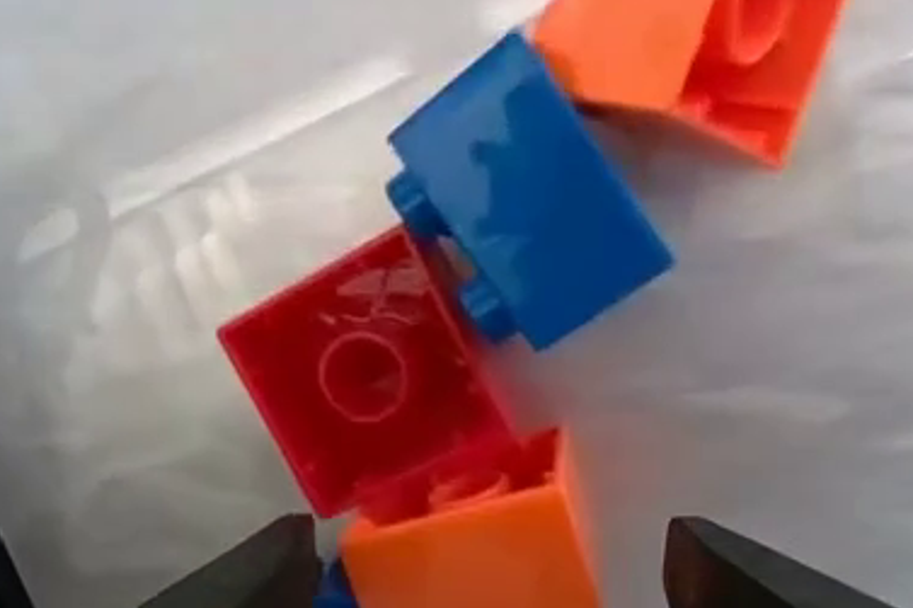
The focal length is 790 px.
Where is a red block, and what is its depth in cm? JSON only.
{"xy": [354, 350], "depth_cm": 10.9}
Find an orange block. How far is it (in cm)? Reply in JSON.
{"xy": [473, 572], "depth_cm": 10.2}
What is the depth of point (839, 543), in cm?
11.9
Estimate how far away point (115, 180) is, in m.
0.131
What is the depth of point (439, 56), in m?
0.115
